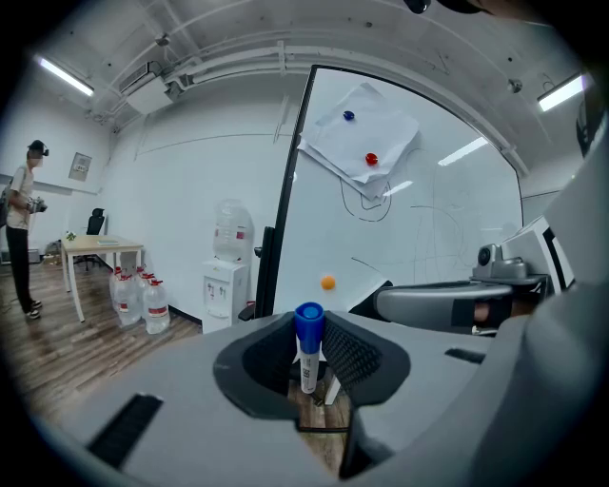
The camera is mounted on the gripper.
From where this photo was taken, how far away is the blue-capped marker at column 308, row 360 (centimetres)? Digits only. 10.8
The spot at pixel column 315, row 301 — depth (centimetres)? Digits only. 30.1
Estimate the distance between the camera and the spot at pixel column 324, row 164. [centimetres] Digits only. 29.2
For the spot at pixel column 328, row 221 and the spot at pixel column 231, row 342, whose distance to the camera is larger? spot at pixel column 328, row 221
